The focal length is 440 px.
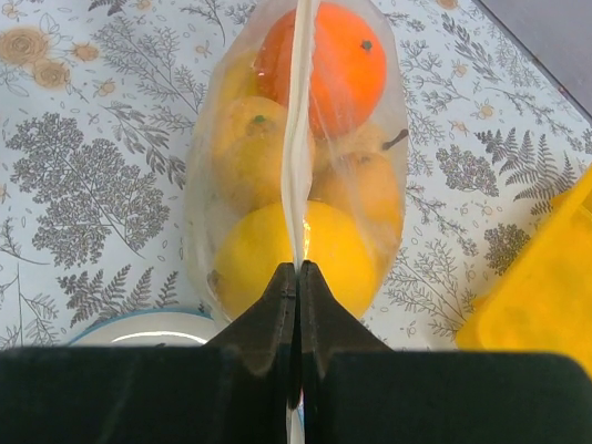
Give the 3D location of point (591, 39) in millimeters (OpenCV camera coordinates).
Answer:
(335, -207, 480)

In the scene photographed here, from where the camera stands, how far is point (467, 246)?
0.414 metres

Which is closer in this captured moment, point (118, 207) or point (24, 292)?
point (24, 292)

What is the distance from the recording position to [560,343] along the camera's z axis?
394 millimetres

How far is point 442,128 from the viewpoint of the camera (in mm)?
457

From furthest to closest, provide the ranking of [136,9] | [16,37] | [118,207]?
[136,9]
[16,37]
[118,207]

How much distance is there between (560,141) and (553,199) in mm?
93

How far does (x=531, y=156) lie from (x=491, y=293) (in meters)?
0.204

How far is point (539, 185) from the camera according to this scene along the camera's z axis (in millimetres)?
455

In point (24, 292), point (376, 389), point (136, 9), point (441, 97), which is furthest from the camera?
point (441, 97)

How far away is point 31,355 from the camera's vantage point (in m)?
0.034

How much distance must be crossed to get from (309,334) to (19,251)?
336mm

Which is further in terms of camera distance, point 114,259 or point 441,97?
point 441,97

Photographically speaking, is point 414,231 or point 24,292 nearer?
point 24,292

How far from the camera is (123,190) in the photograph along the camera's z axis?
0.372m

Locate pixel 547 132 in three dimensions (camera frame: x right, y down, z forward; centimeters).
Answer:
(28.3, -10.1, 48.2)

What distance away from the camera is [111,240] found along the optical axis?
0.356 metres

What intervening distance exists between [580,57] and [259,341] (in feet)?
1.910

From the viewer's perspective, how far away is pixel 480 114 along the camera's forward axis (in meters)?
0.473

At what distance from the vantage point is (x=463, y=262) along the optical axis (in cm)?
40.7

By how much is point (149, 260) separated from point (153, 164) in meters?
0.088

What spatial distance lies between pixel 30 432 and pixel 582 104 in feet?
2.097

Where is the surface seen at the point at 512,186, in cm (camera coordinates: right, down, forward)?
(22.6, -3.7, 44.8)
